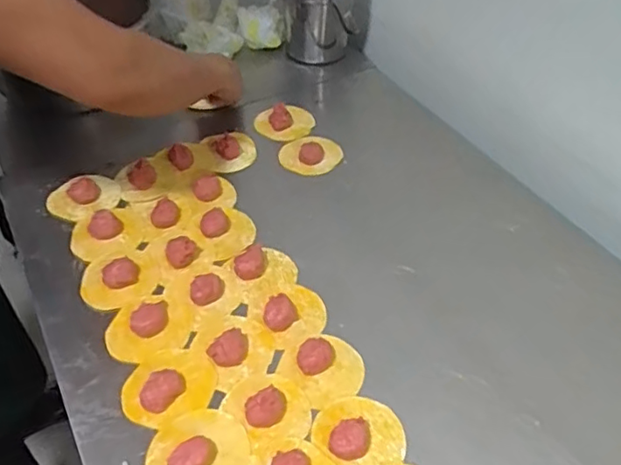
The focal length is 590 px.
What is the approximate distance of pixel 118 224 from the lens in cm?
69.6

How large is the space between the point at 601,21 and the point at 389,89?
53.8 centimetres

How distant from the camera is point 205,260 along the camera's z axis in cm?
66.4

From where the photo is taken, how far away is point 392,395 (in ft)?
1.82

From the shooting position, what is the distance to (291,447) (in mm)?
512

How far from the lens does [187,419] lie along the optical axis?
0.53 metres

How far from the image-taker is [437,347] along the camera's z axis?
1.934 feet

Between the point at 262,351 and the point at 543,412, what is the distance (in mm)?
270

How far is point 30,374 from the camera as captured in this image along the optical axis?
2.575ft

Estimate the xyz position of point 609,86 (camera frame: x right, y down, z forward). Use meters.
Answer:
(0.631, -0.308, 1.240)

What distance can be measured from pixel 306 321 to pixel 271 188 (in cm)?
22.7

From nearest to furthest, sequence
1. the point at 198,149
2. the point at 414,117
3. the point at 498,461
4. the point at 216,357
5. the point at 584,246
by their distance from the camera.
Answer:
the point at 498,461 → the point at 216,357 → the point at 584,246 → the point at 198,149 → the point at 414,117

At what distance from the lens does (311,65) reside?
3.155 ft

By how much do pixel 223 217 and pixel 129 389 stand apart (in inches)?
9.24

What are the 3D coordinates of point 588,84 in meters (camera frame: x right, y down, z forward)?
(0.594, -0.317, 1.255)

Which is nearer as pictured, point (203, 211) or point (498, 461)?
point (498, 461)

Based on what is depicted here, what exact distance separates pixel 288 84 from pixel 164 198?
1.187ft

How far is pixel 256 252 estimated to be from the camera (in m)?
0.67

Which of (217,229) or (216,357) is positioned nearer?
(216,357)

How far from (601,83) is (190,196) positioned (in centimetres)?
95.8

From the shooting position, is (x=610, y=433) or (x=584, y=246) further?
(x=584, y=246)

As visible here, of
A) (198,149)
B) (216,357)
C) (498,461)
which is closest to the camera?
(498,461)

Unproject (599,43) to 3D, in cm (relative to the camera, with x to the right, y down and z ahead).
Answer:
(59.1, -38.7, 120.0)
